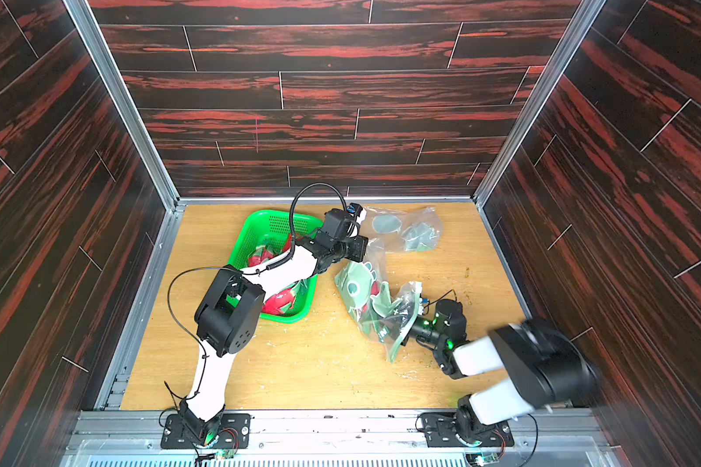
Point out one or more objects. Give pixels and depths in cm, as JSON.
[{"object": "aluminium front rail", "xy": [322, 438], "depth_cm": 74.9}]
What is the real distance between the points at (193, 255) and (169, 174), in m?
0.32
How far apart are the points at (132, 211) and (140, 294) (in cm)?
26.9
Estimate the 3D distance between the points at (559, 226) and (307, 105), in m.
0.77
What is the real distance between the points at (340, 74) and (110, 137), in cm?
66.2
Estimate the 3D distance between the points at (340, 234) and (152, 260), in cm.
72.5
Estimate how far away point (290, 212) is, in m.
0.83
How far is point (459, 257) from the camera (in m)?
1.07
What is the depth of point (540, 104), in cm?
93.0
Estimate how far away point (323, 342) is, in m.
0.90
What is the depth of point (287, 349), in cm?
88.1
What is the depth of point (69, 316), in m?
0.74
